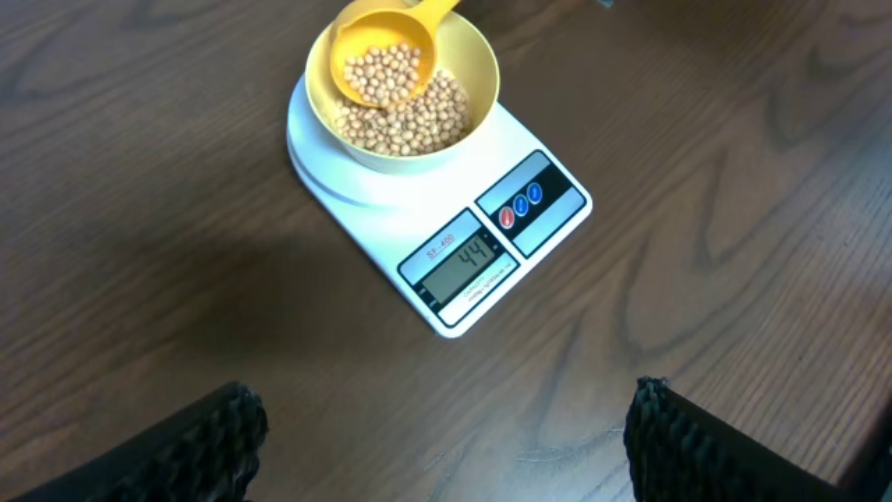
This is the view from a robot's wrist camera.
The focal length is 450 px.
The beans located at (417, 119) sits twelve inches from the camera.
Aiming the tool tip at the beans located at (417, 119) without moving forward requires one inch to the left and one inch up.
